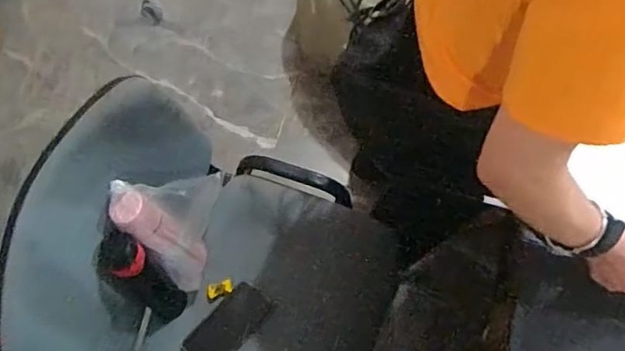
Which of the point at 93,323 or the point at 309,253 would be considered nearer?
the point at 93,323

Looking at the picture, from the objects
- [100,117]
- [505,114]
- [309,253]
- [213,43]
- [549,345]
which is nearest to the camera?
[505,114]

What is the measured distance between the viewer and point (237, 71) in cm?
178.0

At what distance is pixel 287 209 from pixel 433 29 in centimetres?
49.3

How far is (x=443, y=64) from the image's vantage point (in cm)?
68.3

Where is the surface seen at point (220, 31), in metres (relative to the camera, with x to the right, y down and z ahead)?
(-0.309, -0.480, 1.874)

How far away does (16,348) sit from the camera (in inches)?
28.93

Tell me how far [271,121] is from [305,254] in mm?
805

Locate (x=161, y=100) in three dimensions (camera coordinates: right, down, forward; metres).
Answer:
(-0.240, -0.120, 0.875)

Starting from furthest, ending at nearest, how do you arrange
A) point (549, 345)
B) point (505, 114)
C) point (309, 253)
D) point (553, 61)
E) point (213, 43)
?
point (213, 43) → point (309, 253) → point (549, 345) → point (505, 114) → point (553, 61)

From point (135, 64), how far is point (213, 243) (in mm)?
987

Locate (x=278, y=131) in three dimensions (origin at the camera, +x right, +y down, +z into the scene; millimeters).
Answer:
(-109, -136, 1752)

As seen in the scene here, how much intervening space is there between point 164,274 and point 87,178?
232mm

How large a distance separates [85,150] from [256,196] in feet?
1.24

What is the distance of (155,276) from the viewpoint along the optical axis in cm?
92.9

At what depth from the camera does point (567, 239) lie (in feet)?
1.90

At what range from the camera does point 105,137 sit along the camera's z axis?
803mm

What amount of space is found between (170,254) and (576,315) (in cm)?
61.5

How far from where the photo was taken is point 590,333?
0.70 m

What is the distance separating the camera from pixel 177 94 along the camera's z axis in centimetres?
163.6

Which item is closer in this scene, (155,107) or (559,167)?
(559,167)

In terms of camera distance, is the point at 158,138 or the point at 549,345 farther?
the point at 158,138

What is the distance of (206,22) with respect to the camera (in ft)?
6.12
